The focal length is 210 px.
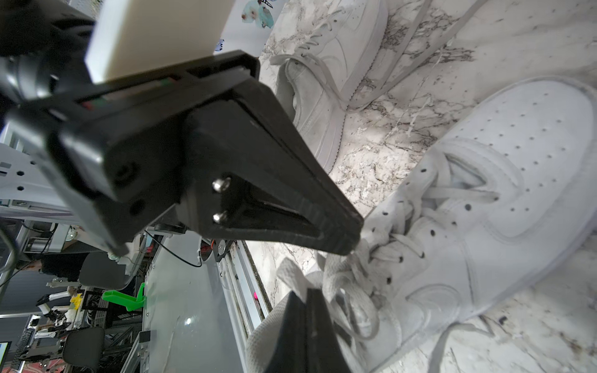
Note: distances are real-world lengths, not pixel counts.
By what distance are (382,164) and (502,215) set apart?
0.433ft

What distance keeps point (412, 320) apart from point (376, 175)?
0.15 m

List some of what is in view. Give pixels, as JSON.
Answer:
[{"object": "flat white lace", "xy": [287, 274]}]

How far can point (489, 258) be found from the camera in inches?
4.94

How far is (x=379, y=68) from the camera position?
287 millimetres

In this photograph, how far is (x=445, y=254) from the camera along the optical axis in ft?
0.41

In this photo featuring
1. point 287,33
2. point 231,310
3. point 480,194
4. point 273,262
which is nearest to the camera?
point 480,194

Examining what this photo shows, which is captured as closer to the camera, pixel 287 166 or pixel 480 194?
pixel 287 166

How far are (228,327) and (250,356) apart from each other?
0.27 meters

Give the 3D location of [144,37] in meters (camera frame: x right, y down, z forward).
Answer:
(-0.047, -0.042, 0.063)

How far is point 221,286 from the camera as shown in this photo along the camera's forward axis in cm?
42.1

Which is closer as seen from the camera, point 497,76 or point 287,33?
point 497,76

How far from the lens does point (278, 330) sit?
172 mm

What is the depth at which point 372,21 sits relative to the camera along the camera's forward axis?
10.73 inches

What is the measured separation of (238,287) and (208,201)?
35.3 cm

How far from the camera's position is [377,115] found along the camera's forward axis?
0.27 m

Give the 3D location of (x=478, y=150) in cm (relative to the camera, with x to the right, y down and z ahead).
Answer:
(11.2, -2.0, 13.0)

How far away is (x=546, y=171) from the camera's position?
0.383 ft
